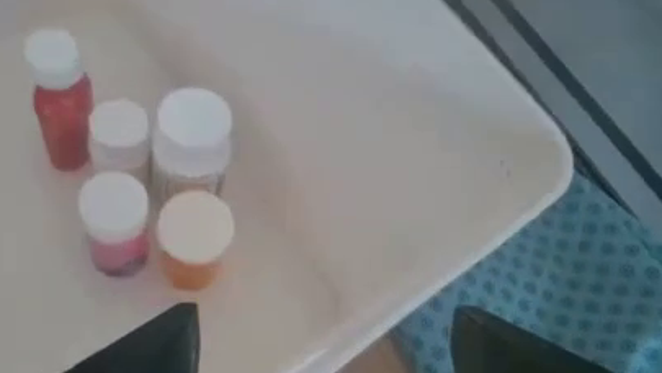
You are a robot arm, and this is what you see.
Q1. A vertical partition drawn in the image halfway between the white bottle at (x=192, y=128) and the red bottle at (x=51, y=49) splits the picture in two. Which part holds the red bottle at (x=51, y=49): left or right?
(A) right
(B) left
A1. B

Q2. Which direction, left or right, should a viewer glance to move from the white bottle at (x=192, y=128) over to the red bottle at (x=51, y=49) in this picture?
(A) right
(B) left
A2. B

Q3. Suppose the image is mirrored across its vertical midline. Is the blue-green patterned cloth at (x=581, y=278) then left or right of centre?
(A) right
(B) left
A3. B

